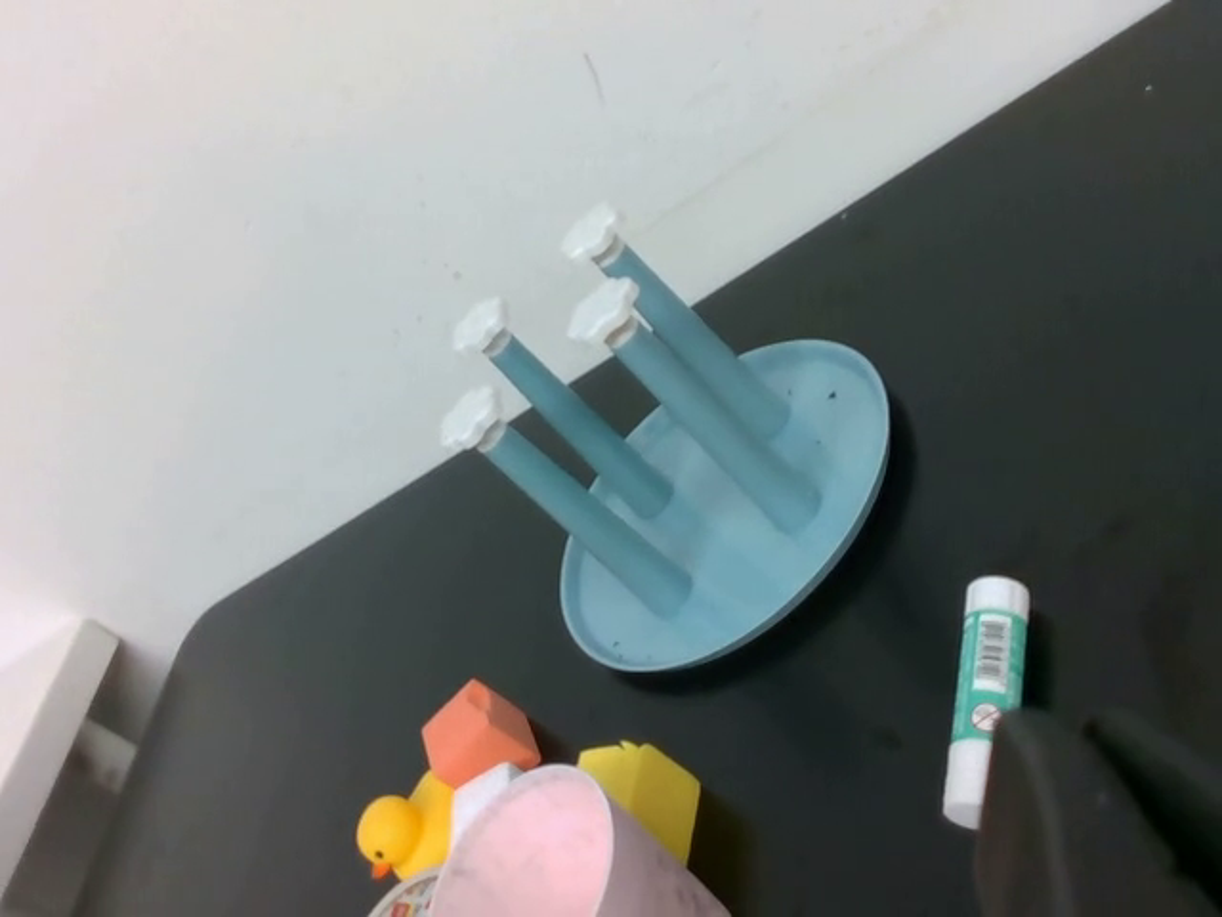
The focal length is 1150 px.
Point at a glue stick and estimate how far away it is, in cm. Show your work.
Location: (986, 696)
Opposite edges: (973, 830), (1002, 577)
Span in the image = √((1002 − 973)² + (830 − 577)²) = 255 px
Actual span ≈ 8.0 cm
Distance from the camera = focal length × actual span / span in the image = 1150 × 8.0 / 255 = 36.1 cm
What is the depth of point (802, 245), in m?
0.59
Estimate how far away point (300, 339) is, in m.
0.70
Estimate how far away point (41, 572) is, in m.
0.89
